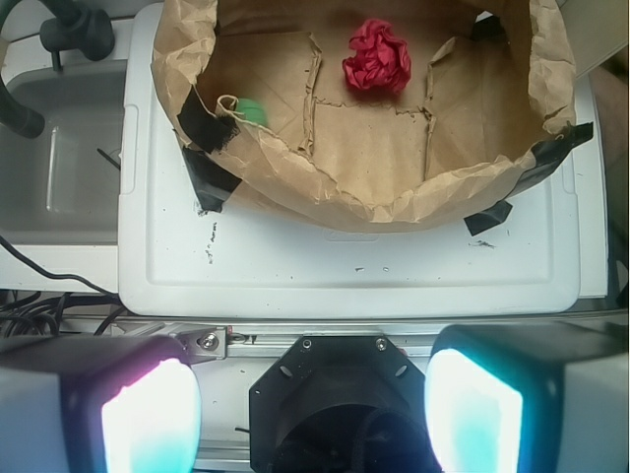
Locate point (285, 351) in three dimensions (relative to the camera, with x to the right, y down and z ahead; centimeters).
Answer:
(-1.2, 9.3, 27.5)

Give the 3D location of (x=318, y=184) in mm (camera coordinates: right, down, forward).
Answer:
(9, -28, 159)

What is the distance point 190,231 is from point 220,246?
30 millimetres

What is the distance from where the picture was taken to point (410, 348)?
273 mm

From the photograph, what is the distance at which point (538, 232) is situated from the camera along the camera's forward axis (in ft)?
0.902

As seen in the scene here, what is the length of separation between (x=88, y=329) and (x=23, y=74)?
27.4 cm

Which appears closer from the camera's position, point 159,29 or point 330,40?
point 159,29

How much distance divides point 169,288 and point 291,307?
108 millimetres

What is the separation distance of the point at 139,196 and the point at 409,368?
27.3cm

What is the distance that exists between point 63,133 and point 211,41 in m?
0.247

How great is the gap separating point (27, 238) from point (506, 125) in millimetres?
462

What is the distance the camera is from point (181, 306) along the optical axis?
0.921 ft

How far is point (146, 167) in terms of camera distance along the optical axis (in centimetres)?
29.0

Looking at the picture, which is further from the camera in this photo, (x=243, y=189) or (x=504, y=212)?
(x=504, y=212)

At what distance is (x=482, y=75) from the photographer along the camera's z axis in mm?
279

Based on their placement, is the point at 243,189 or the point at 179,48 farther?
the point at 243,189

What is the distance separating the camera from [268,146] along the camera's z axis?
16.1cm

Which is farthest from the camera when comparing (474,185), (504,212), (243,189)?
(504,212)

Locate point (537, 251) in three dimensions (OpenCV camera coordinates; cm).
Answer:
(21.0, 0.9, 27.4)

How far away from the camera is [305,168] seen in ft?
0.520

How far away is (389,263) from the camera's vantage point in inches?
10.92

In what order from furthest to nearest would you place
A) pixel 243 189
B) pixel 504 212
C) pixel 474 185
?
pixel 504 212 > pixel 243 189 > pixel 474 185

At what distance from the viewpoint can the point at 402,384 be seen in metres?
0.241
